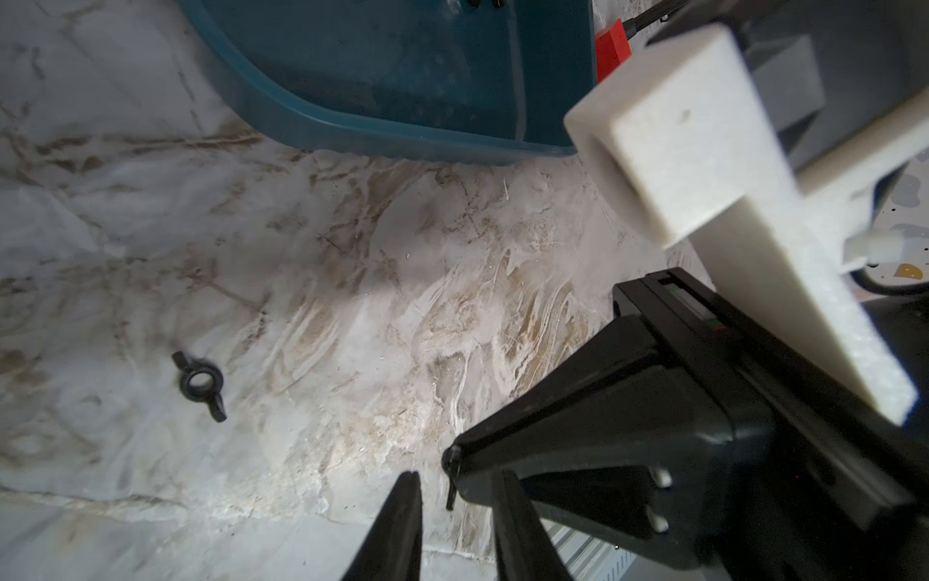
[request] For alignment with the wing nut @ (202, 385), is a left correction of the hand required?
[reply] yep
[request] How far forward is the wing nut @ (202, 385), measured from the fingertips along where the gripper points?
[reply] 5.8 centimeters
